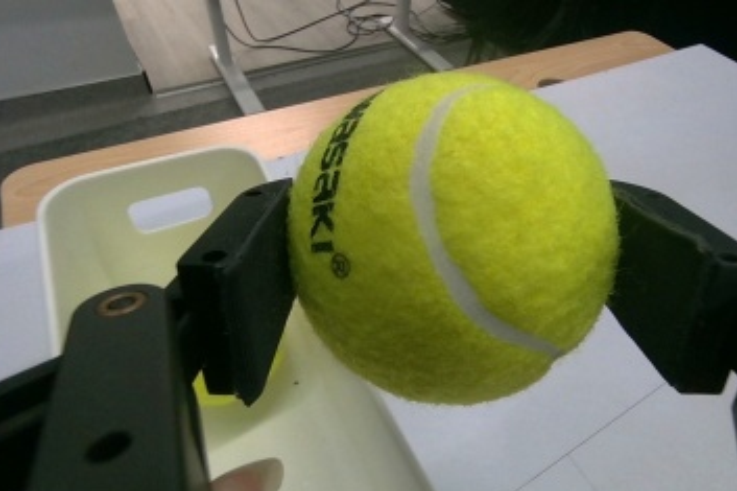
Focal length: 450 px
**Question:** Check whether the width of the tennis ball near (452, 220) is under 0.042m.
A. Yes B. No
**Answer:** B

